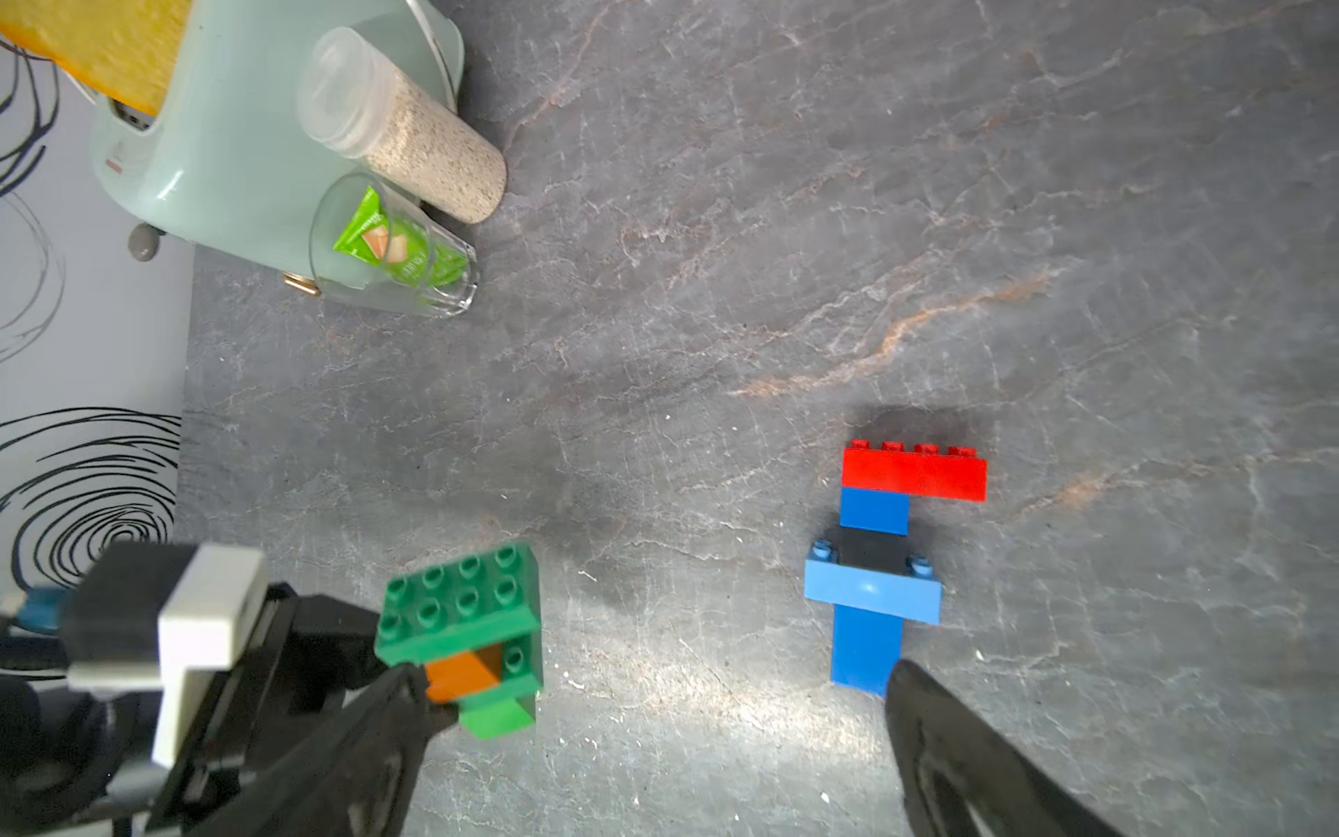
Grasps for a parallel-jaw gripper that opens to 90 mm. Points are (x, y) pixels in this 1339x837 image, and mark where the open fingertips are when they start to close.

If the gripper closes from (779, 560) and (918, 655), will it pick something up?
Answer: Yes

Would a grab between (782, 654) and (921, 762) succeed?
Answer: No

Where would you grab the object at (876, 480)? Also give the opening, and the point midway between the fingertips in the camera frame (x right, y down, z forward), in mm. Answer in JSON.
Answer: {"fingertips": [[796, 529], [955, 576]], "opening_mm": 82, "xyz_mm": [120, 70, 261]}

